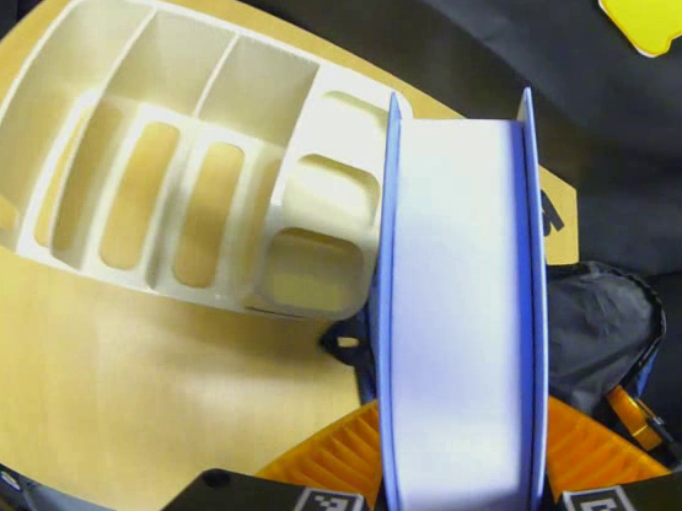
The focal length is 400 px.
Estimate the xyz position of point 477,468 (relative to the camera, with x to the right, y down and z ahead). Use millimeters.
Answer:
(30, 64, 83)

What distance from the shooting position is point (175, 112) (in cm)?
40.1

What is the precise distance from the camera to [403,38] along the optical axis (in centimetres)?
47.3

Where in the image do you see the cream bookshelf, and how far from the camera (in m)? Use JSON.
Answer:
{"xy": [177, 165], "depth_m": 0.413}

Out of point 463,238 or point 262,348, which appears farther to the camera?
point 262,348

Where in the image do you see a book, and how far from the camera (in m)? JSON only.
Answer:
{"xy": [460, 337], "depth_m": 0.091}

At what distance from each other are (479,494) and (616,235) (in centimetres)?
83.9

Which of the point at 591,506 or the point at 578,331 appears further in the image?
the point at 578,331

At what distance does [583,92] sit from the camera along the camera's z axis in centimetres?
45.3

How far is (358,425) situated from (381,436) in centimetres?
3.2

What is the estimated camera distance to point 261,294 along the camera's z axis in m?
0.319

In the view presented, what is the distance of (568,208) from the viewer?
73.0 cm

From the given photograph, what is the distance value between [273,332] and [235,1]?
538mm

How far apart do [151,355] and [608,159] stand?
81.2cm

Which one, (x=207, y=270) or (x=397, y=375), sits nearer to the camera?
(x=397, y=375)

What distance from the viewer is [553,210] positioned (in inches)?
27.37

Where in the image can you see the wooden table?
[90, 386]

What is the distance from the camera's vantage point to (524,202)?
93 millimetres

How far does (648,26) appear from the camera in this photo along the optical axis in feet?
0.952

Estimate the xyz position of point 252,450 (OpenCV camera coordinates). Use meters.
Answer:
(-0.129, 0.264, 0.418)
